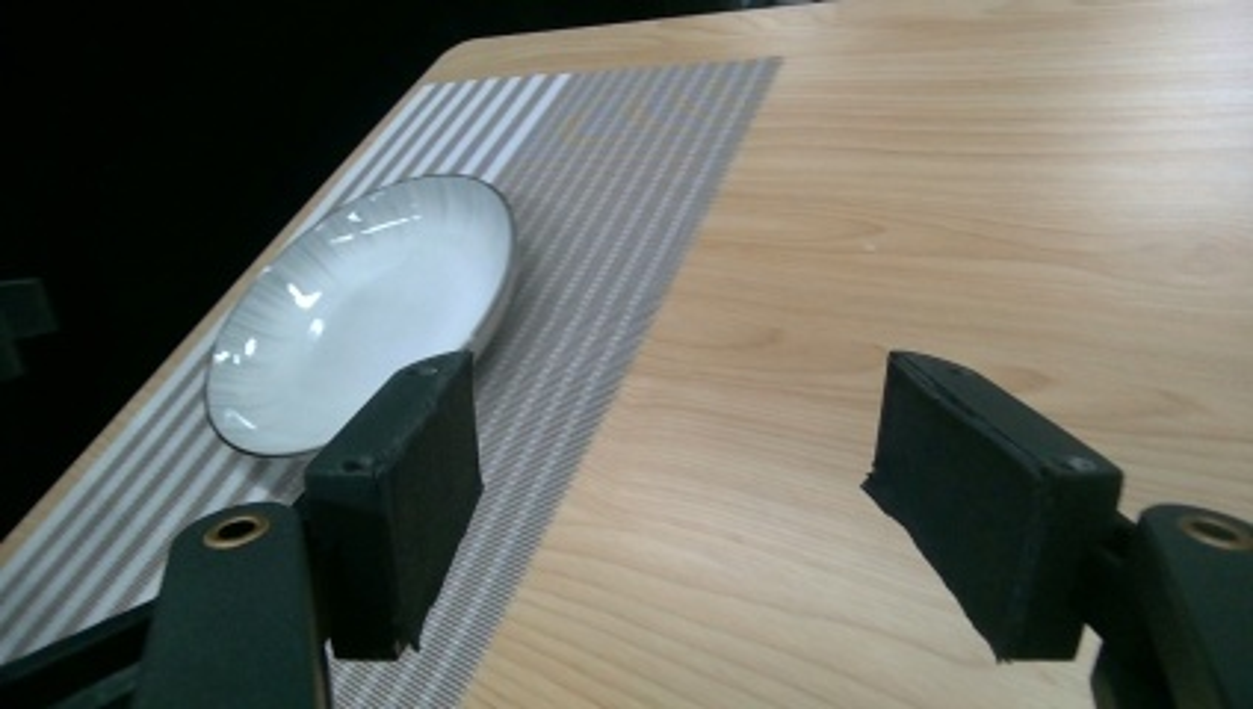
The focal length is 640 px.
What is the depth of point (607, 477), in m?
0.247
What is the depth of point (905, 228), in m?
0.266
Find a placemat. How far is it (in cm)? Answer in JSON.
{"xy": [601, 146], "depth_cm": 37.9}
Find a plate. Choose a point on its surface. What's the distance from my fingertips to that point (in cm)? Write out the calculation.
Where the fingertips would meet: pixel (676, 391), depth ≈ 11.2 cm
Plate: pixel (379, 293), depth ≈ 36.9 cm
Forward = object depth - fingertip depth = 36.9 - 11.2 = 25.7 cm
Right of the fingertips ≈ -15.0 cm
Down from the fingertips ≈ -4.1 cm
Straight-line distance = √(forward² + right² + down²) = √(25.7² + (-15.0)² + (-4.1)²) = 30.0 cm
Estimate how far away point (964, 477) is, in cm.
7.8
